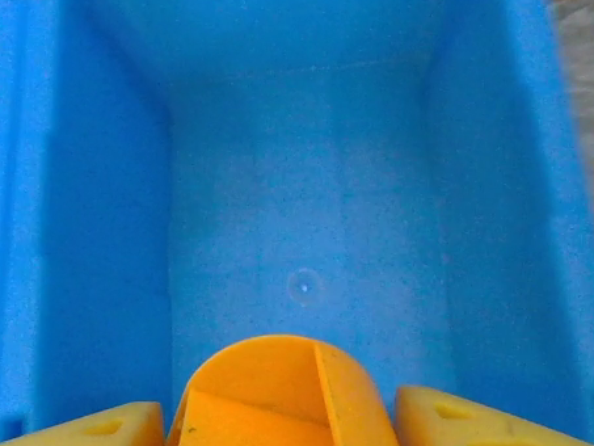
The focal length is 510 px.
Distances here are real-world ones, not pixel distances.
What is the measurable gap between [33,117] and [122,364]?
9.2cm

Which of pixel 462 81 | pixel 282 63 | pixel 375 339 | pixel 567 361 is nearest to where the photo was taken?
pixel 567 361

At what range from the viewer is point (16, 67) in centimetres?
15.0

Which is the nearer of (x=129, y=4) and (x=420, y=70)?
(x=129, y=4)

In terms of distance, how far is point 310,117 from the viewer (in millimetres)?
256

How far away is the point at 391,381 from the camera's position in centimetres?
22.4

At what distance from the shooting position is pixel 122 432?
73 millimetres

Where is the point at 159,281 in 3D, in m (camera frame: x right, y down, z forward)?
(-0.063, 0.026, 0.229)

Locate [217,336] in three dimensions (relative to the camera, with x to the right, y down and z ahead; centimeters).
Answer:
(-3.7, 5.2, 23.4)

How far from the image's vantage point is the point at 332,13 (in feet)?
0.70

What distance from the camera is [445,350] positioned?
224 mm

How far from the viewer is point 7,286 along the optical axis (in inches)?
5.23

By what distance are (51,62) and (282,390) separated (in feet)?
0.41

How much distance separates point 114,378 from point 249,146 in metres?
0.13

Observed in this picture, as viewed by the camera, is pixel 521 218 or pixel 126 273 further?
pixel 126 273

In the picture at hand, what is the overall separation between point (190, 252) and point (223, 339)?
0.04m

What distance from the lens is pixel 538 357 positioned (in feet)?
0.46

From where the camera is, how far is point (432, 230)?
238mm

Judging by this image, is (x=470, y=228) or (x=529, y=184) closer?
(x=529, y=184)

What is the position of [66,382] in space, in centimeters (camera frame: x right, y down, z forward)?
(-6.7, 4.7, 14.5)

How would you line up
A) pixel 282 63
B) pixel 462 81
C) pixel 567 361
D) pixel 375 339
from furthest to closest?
pixel 282 63
pixel 375 339
pixel 462 81
pixel 567 361

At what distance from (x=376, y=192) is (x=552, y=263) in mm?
121

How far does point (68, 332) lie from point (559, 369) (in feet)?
0.44
